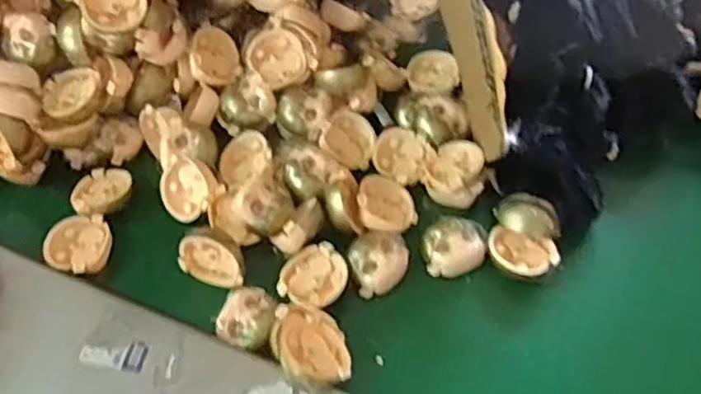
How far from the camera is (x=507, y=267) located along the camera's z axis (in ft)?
1.591

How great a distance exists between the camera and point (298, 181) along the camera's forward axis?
52.0 centimetres

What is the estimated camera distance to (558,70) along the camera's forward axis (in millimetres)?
532

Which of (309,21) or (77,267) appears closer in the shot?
(77,267)

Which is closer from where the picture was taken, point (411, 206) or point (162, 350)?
point (162, 350)

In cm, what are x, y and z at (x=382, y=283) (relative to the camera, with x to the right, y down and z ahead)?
(2.4, 6.4, 48.3)

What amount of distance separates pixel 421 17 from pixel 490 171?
0.184 m

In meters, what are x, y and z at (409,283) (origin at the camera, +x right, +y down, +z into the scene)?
(0.046, 0.067, 0.499)

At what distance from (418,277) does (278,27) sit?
0.242 meters

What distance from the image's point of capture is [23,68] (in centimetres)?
52.4

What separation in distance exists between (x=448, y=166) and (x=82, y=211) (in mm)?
292

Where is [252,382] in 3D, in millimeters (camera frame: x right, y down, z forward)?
(-65, 124, 431)

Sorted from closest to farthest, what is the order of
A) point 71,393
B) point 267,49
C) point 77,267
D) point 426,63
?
point 71,393
point 77,267
point 267,49
point 426,63

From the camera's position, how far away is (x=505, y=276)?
0.494 m

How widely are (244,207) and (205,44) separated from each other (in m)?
0.151

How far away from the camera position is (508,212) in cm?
50.9

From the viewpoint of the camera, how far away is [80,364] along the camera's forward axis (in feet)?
1.435

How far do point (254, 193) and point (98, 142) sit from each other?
0.518ft

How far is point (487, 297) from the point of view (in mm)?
493

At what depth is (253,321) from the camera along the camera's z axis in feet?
1.519

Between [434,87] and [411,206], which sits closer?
[411,206]

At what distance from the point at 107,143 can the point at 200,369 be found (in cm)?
22.7

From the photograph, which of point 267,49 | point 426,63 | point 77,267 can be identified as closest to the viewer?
point 77,267
